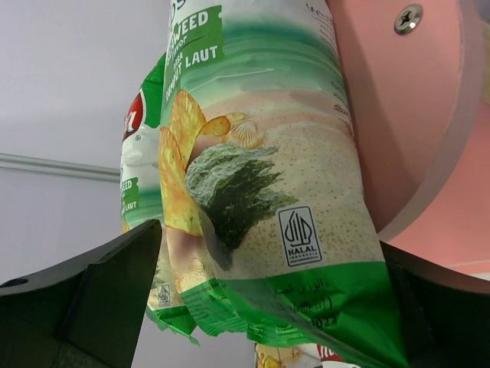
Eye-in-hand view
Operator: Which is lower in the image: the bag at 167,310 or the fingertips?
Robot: In the image, the bag at 167,310 appears lower than the fingertips.
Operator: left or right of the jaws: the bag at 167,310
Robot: Should be left.
